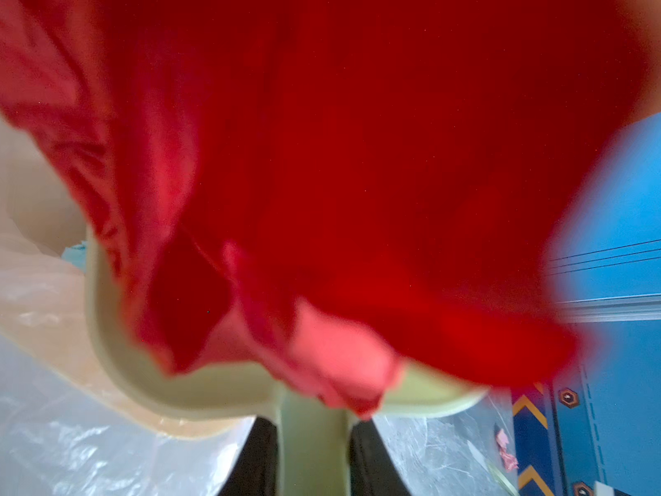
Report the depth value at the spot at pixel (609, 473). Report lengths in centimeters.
70.2 cm
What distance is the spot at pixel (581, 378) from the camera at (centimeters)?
79.9 cm
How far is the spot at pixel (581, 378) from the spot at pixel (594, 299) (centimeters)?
20.3 cm
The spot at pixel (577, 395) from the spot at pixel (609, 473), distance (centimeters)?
15.4 cm
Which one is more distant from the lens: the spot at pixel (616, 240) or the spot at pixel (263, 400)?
the spot at pixel (616, 240)
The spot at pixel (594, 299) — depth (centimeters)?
79.5 cm
